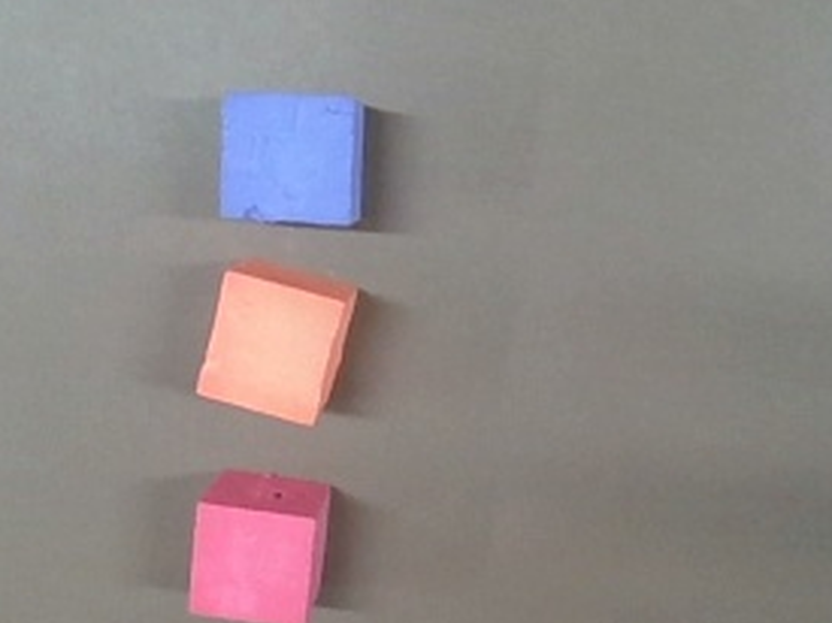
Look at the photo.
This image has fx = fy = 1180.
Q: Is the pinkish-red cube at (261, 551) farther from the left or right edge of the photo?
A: right
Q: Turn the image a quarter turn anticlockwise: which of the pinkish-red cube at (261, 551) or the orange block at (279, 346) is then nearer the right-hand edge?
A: the pinkish-red cube
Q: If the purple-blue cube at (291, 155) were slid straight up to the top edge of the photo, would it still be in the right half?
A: no
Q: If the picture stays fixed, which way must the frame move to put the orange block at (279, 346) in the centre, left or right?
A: left
